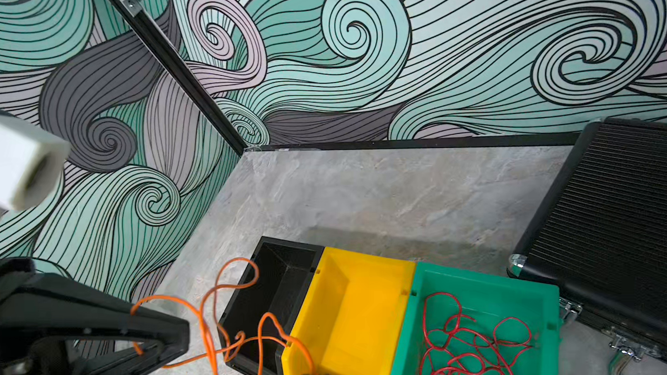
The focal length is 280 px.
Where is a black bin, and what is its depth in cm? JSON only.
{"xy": [274, 296], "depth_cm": 47.0}
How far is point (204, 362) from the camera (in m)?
0.469
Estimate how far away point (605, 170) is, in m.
0.283
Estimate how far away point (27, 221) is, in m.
0.499
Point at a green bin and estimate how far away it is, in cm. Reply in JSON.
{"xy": [494, 298], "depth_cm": 27.9}
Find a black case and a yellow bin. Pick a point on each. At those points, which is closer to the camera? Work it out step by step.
Black case: pixel (610, 241), depth ≈ 25.2 cm
Yellow bin: pixel (348, 324), depth ≈ 38.7 cm
Comparison: 25.2 < 38.7
Closer: black case
